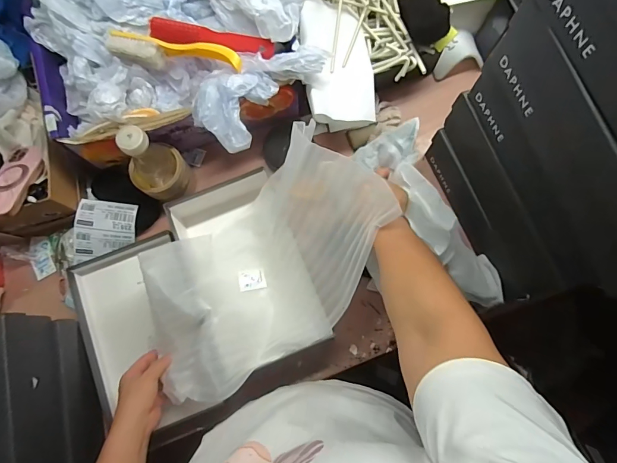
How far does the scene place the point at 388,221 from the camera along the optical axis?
475 millimetres

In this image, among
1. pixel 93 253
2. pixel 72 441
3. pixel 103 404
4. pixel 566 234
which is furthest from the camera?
pixel 93 253

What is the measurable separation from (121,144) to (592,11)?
1.770 feet

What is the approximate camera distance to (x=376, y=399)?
1.592 feet

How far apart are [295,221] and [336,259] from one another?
0.085m

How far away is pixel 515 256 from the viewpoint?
0.584 meters

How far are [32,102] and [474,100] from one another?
73.9 cm

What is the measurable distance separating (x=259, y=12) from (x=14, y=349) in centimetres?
55.7

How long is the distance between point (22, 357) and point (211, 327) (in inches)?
9.45

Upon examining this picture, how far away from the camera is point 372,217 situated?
1.629 ft

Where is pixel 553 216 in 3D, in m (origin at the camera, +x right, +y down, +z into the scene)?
(0.285, -0.017, 0.444)

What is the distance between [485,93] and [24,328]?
2.257 feet

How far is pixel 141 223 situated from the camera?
69.4 centimetres

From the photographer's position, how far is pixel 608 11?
0.294 m

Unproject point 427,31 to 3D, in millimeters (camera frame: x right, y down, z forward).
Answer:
(196, -330, 630)

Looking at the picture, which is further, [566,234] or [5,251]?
[5,251]

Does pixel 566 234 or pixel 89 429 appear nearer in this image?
pixel 566 234

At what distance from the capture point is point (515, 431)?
0.765ft

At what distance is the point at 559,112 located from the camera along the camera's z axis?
1.227 ft

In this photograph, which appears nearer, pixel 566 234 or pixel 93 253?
pixel 566 234

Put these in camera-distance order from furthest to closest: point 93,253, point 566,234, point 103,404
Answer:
point 93,253, point 103,404, point 566,234

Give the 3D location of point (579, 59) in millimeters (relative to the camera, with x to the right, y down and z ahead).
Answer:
(234, -149, 329)

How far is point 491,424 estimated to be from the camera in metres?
0.240
